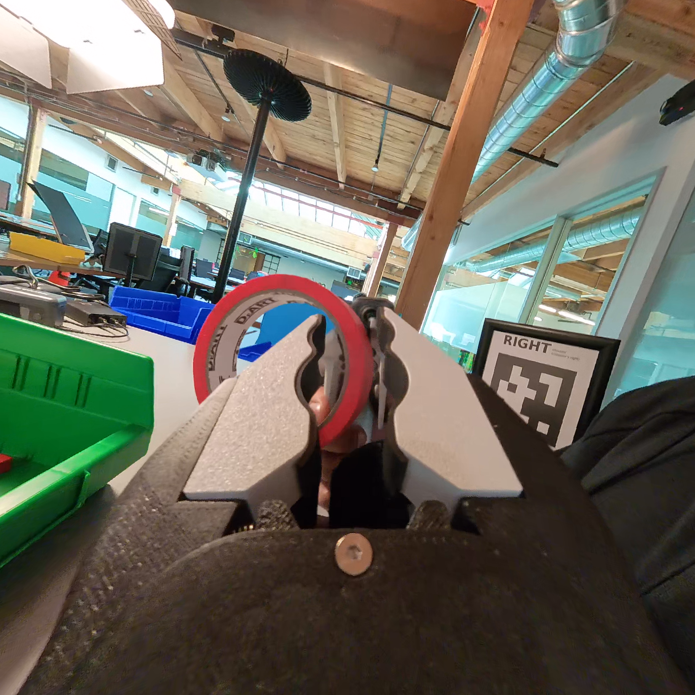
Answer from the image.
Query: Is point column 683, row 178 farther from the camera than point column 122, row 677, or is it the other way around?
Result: point column 683, row 178
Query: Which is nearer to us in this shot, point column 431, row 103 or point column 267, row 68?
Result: point column 267, row 68
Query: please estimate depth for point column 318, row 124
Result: approximately 4.26 m
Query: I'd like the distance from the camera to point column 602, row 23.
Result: approximately 1.39 m
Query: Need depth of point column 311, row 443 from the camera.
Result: approximately 0.07 m
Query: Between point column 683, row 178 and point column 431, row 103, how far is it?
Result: approximately 2.51 m
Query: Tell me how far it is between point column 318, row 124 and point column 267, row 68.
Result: approximately 3.53 m
